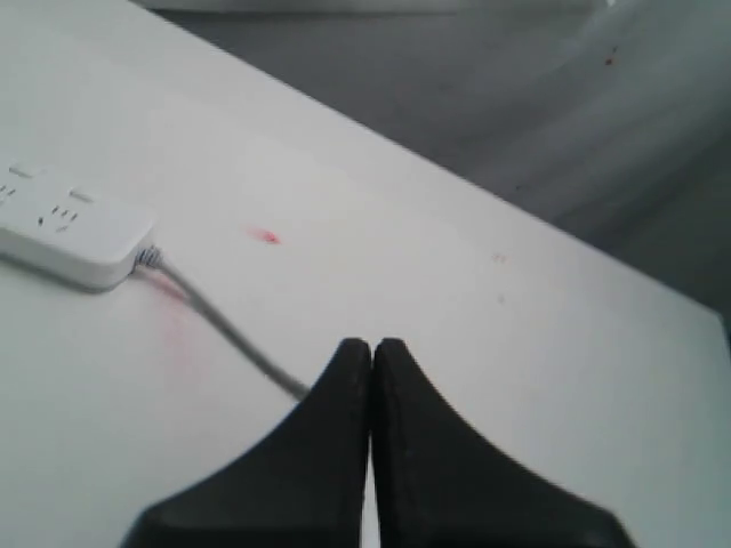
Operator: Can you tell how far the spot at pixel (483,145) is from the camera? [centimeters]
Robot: 102.2 cm.
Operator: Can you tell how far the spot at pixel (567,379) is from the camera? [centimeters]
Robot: 49.7 cm.
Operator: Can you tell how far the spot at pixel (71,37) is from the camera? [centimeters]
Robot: 63.5 cm.
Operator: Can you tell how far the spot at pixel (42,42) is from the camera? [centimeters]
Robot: 60.2 cm.
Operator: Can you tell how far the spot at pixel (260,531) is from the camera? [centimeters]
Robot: 5.1 cm.
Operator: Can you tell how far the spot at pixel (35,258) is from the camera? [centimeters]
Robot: 36.0 cm.
